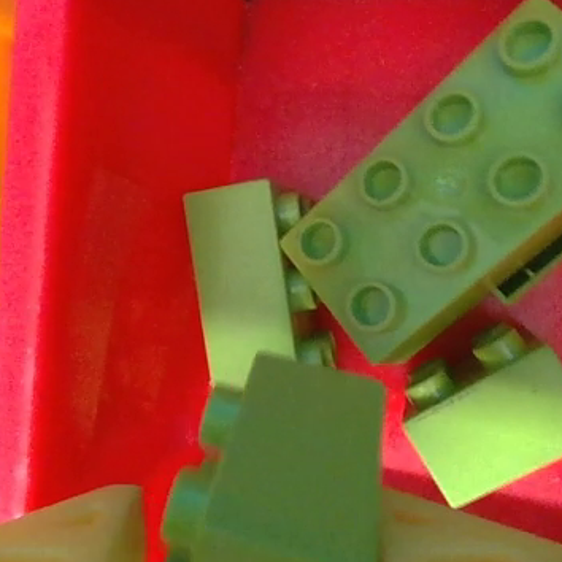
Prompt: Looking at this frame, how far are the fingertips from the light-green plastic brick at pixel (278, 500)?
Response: It's 2.6 centimetres.

